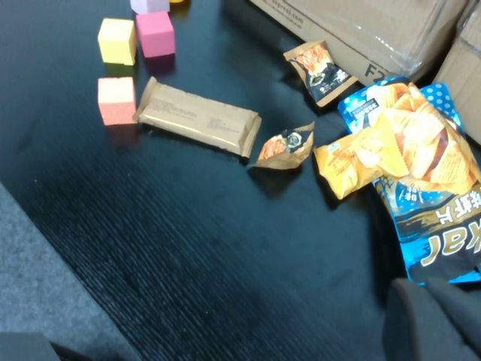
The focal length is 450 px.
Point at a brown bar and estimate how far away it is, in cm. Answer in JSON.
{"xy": [199, 118], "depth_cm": 49.7}
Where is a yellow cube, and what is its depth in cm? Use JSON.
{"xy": [118, 38], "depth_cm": 52.6}
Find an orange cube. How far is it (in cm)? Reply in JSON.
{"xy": [116, 98], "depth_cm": 48.4}
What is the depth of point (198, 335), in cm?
39.7
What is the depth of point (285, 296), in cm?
42.0
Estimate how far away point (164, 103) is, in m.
0.503
